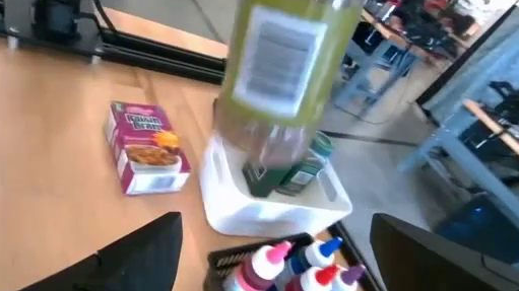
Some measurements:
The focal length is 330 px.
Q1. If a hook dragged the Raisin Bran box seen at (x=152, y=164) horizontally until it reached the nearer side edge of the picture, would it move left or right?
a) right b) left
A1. b) left

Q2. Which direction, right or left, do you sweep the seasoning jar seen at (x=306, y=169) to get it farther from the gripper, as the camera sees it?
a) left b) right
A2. b) right

